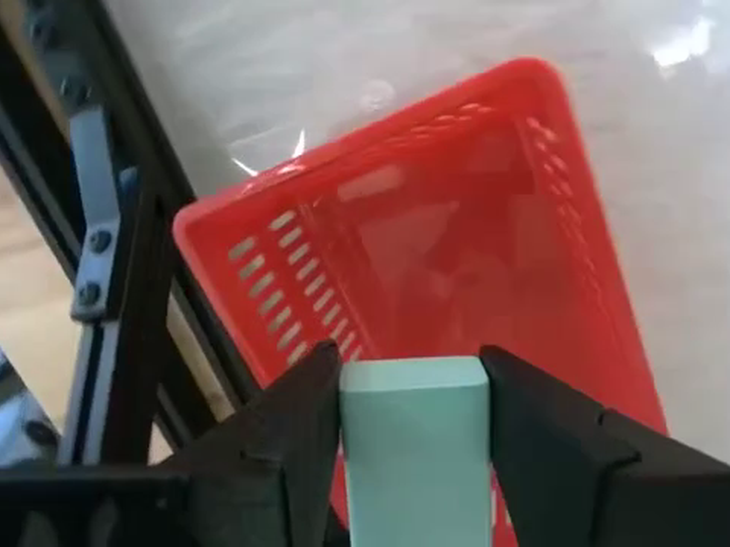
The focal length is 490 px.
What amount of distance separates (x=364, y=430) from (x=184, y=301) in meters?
0.171

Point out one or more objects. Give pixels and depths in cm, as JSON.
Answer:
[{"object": "mint block", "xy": [414, 433], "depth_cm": 9.0}]

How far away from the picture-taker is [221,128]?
20.9 cm

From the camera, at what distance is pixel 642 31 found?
0.507ft

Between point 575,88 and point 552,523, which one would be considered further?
point 575,88

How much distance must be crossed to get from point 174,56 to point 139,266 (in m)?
0.085

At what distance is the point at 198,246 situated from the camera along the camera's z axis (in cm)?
16.7

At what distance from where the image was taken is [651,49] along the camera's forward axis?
15.6 cm

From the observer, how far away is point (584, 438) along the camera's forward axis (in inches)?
2.54

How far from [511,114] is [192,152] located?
0.445 ft

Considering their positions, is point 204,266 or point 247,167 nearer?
point 204,266

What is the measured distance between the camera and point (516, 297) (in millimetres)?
209

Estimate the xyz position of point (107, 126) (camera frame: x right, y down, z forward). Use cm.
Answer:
(-10.0, -5.7, 19.1)

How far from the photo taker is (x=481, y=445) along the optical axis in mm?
91

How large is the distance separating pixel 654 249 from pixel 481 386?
0.457 ft

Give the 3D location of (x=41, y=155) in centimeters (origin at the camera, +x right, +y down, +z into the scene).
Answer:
(-14.8, -5.4, 22.5)

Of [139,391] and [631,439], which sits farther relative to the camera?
[139,391]

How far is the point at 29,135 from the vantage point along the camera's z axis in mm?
221
